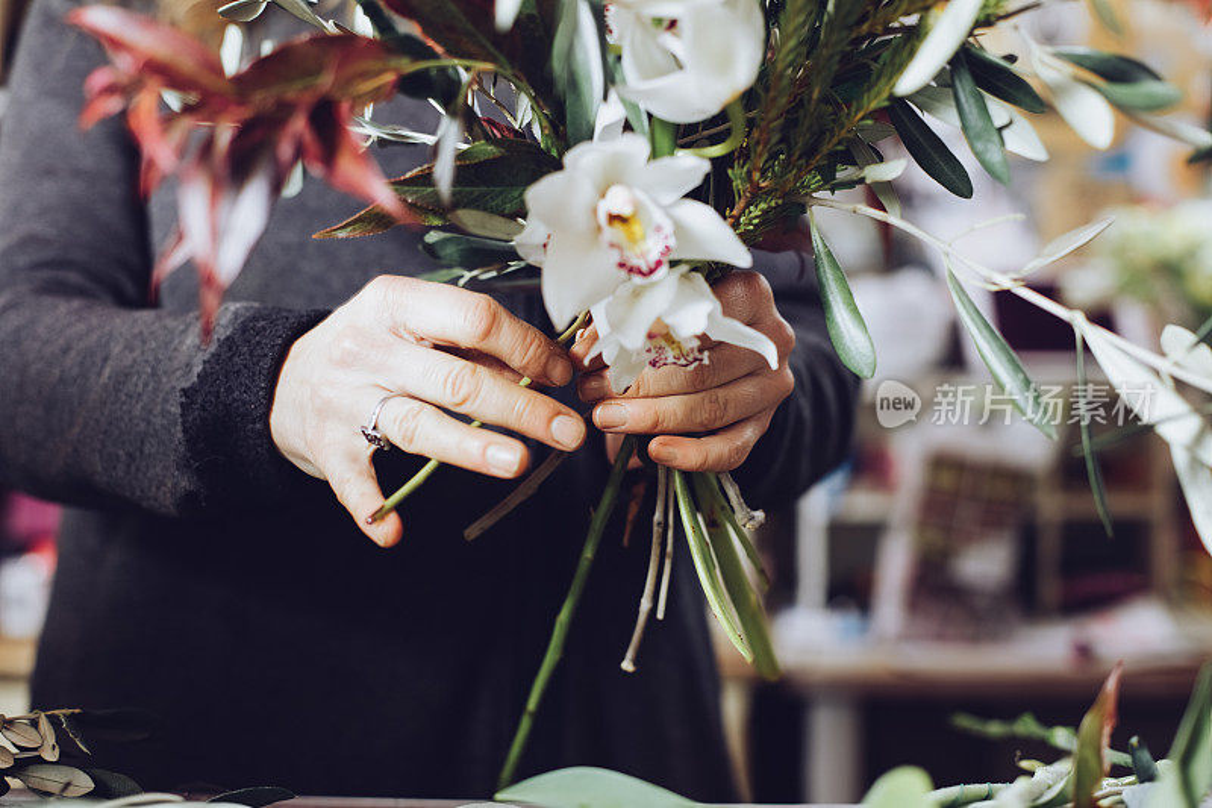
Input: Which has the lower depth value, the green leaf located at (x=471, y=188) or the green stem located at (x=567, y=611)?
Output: The green leaf
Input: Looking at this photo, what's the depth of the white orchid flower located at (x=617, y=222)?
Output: Roughly 61.5 cm
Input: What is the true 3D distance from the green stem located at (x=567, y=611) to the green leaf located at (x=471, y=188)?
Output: Roughly 26.0 cm
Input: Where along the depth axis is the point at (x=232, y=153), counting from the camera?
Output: Roughly 53.6 cm
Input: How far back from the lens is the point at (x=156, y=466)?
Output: Roughly 87.7 cm
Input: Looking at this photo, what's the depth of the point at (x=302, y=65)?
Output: Roughly 54.7 cm
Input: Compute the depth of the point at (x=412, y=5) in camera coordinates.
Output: Roughly 59.5 cm
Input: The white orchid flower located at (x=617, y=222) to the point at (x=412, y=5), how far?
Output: Roughly 13.1 cm
